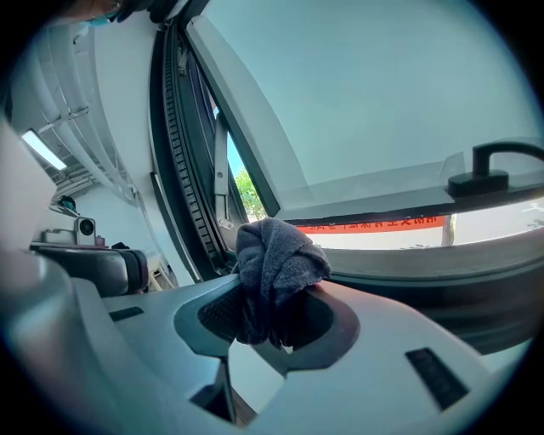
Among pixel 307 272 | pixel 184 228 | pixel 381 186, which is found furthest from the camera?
pixel 184 228

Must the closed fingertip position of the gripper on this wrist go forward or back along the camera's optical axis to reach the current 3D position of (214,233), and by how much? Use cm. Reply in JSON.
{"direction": "forward", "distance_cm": 10.9}

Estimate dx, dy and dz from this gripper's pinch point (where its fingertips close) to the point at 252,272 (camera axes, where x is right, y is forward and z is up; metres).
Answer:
(-0.006, -0.023, 0.013)

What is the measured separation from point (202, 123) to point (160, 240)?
2.838 m

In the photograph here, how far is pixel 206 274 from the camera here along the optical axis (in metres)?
0.219

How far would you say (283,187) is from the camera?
0.961 ft

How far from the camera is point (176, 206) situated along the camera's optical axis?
0.196 m

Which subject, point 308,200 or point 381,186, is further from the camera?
point 308,200

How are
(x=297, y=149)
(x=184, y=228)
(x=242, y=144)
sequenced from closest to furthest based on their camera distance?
(x=184, y=228) < (x=297, y=149) < (x=242, y=144)

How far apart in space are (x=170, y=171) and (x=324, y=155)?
27.6 cm

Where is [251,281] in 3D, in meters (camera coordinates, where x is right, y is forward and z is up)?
(-0.014, 0.082, -0.047)

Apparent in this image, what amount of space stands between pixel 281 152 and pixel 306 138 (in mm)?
61

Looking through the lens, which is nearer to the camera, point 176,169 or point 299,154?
point 176,169

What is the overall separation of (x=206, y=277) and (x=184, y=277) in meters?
2.791

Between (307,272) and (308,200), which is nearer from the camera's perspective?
(307,272)

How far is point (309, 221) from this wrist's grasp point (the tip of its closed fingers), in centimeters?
15.5

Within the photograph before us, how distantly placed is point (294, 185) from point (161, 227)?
9.512 feet

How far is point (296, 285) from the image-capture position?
71 mm

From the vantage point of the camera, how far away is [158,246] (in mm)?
2129

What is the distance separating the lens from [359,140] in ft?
0.522

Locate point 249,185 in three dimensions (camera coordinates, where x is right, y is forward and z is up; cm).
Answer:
(-5.1, 28.9, 6.6)

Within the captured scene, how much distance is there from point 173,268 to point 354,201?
3.064 meters

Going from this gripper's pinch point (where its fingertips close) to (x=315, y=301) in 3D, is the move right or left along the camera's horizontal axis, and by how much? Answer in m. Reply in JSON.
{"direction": "right", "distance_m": 0.032}

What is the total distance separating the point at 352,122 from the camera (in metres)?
0.151

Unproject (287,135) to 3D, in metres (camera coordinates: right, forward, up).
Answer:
(0.031, 0.226, 0.154)

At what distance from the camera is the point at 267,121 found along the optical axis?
0.770 feet

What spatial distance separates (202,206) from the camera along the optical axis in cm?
20.3
